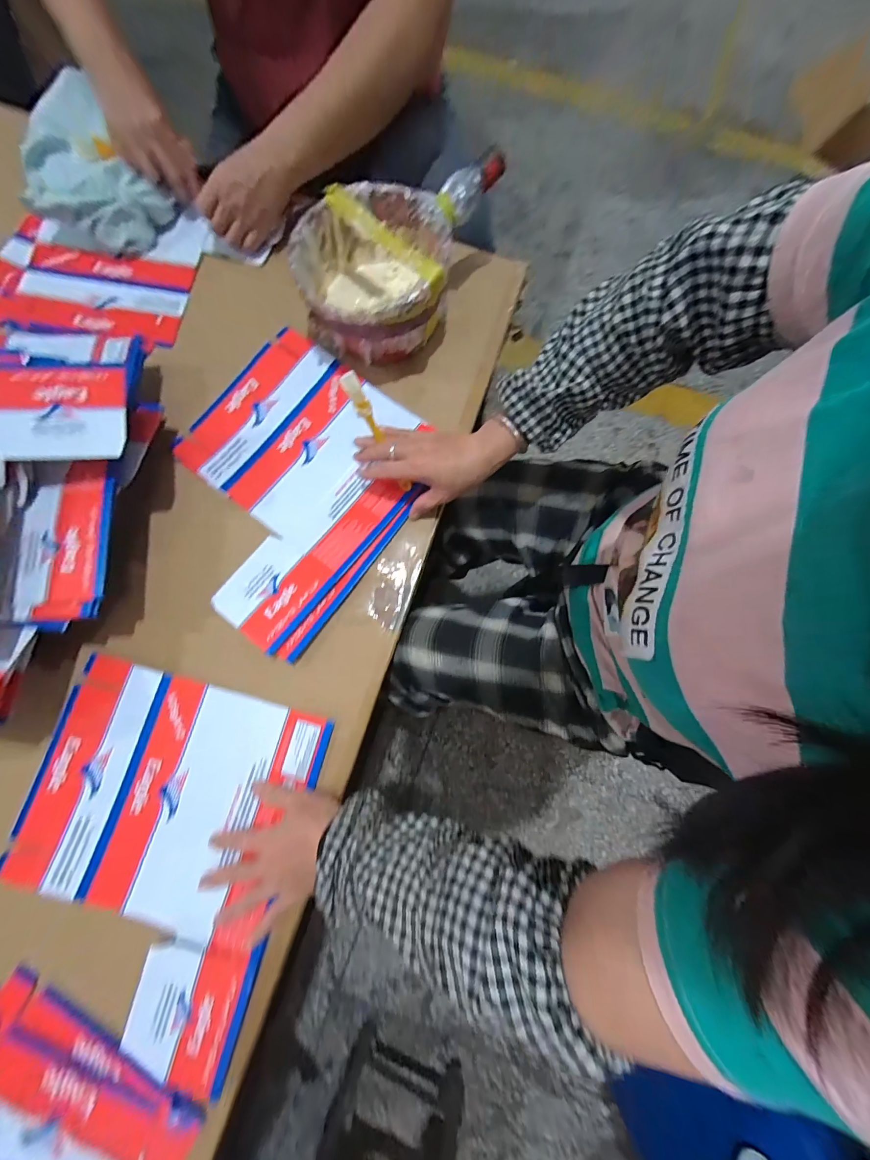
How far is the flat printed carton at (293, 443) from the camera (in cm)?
48.8
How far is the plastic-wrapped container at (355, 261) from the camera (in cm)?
47.7
